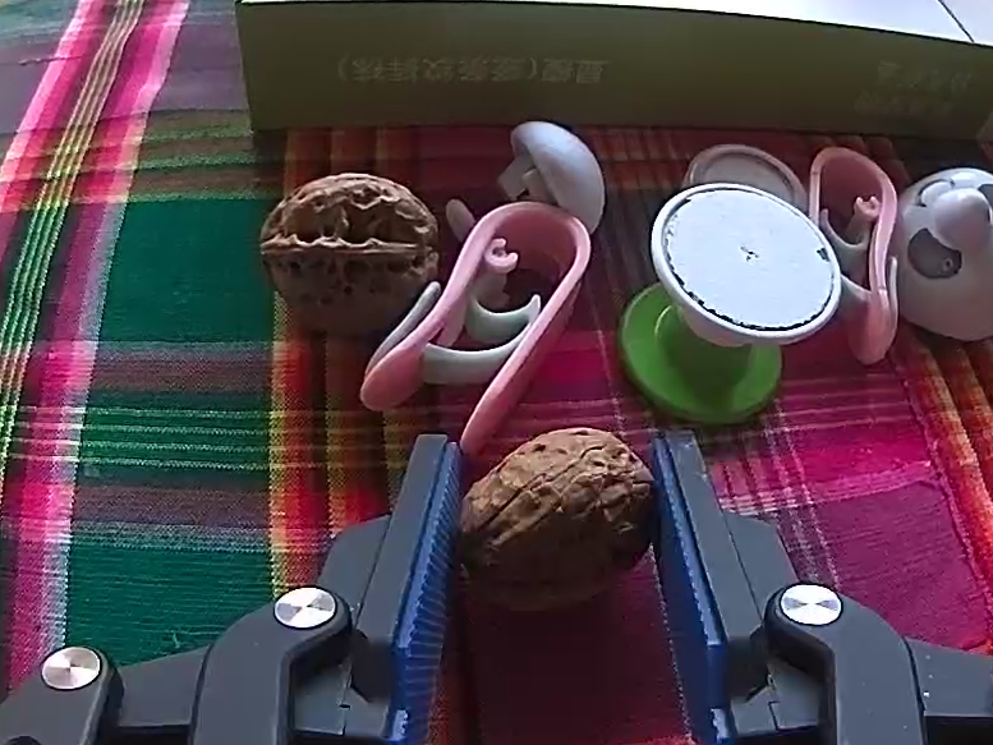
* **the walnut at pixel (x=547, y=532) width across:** 3 cm.
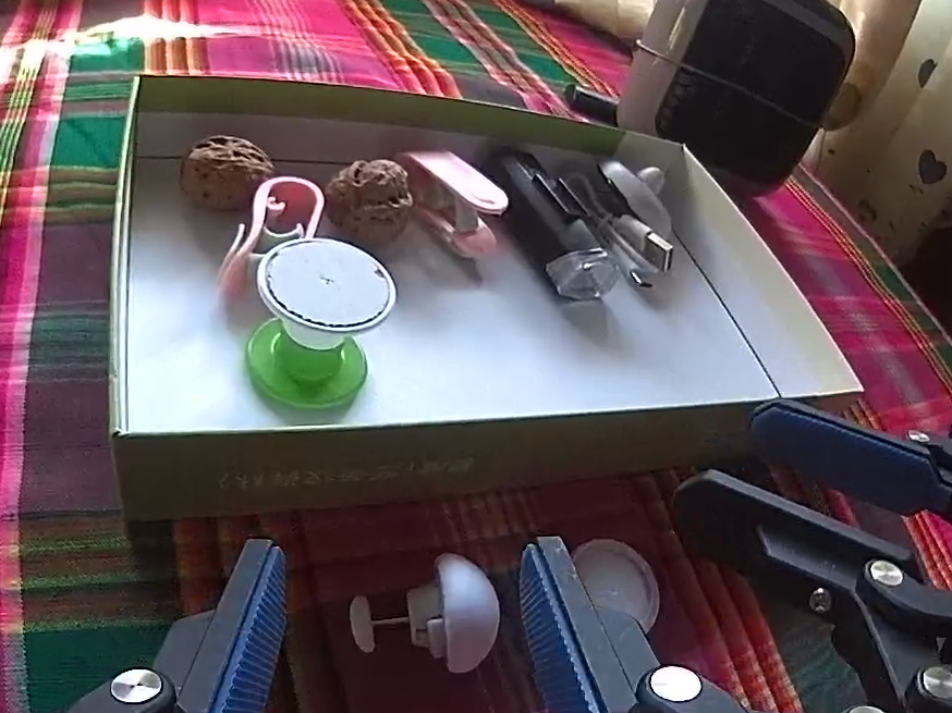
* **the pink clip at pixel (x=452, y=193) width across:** 3 cm.
